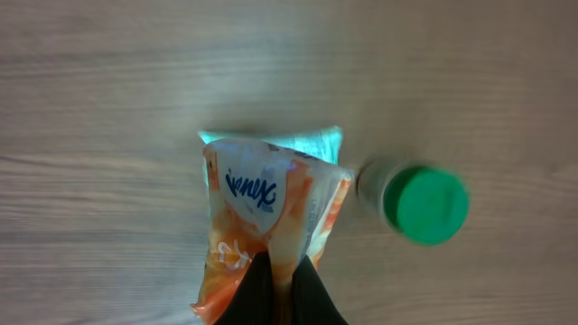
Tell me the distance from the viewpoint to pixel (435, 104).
roughly 0.315 m
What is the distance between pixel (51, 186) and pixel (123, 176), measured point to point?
roughly 0.063 m
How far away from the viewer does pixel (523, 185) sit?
roughly 0.350 m
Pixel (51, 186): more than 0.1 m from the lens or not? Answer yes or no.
yes
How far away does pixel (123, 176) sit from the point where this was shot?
roughly 0.276 m
